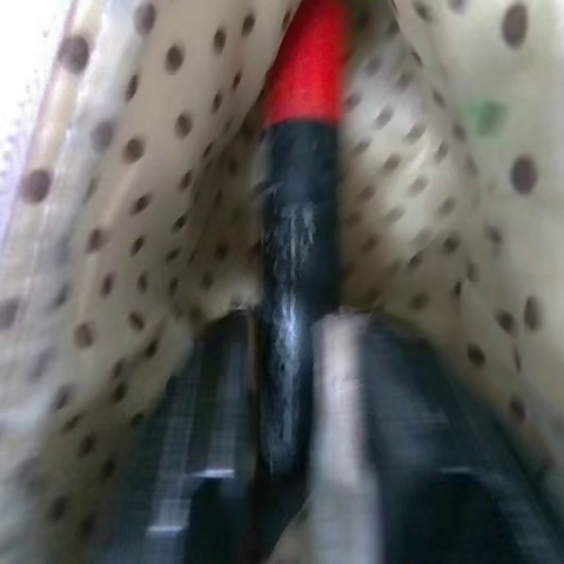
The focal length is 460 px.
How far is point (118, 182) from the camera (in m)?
0.068
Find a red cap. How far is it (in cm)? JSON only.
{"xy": [308, 69], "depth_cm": 8.9}
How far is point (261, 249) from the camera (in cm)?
9.2
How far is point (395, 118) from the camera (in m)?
0.110
